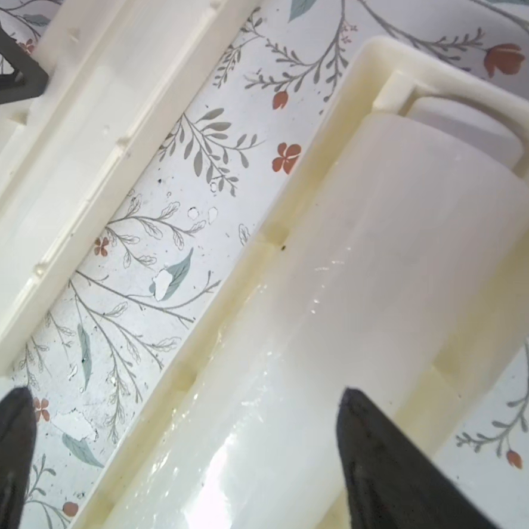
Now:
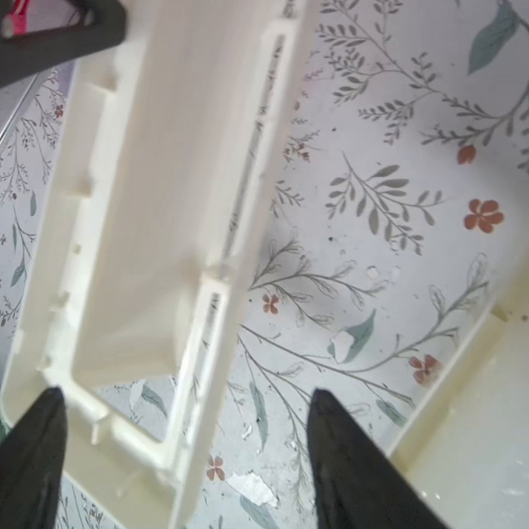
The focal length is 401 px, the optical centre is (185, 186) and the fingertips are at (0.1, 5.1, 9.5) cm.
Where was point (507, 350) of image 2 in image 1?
[267, 276]
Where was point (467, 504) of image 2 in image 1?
[216, 416]
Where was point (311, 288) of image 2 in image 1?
[139, 229]
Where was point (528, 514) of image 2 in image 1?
[254, 421]
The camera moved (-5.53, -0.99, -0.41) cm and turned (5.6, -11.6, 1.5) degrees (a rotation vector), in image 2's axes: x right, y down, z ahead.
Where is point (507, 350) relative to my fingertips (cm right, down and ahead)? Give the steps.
In image 1: (267, 276)
Lens distortion: small
Without the rotation = (267, 276) rotated by (-5.6, 11.6, -1.5) degrees = (364, 322)
Shift in x = 364 - 507 = -143 px
Pixels from centre = 364 - 185 = 179 px
Depth = (focal length * move right - pixels from centre * move ahead) / shift = (401 * (-5.53) - 179 * (-0.41)) / (-143) = (-2217.53 - (-73.39)) / (-143) = -2144.14 / (-143) = 15.0 cm
Right of the camera ~ 12.1 cm
Down from the camera ~ 5.8 cm
From the fingertips = (right, down, depth) - fingertips = (12.1, 5.8, 15.0) - (0.1, 5.1, 9.5) = (12.0, 0.7, 5.5) cm
Between the fingers? no
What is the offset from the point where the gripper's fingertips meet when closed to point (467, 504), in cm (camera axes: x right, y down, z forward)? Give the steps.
In image 1: (216, 416)
Lens distortion: small
Without the rotation = (216, 416) rotated by (-5.6, 11.6, -1.5) degrees = (313, 480)
Shift in x = 313 - 467 = -154 px
Pixels from centre = 313 - 185 = 128 px
Depth = (focal length * move right - pixels from centre * move ahead) / shift = (401 * (-5.53) - 128 * (-0.41)) / (-154) = (-2217.53 - (-52.48)) / (-154) = -2165.05 / (-154) = 14.1 cm
Right of the camera ~ 9.9 cm
Down from the camera ~ 10.5 cm
From the fingertips = (right, down, depth) - fingertips = (9.9, 10.5, 14.1) - (0.1, 5.1, 9.5) = (9.8, 5.4, 4.6) cm
Between the fingers? no
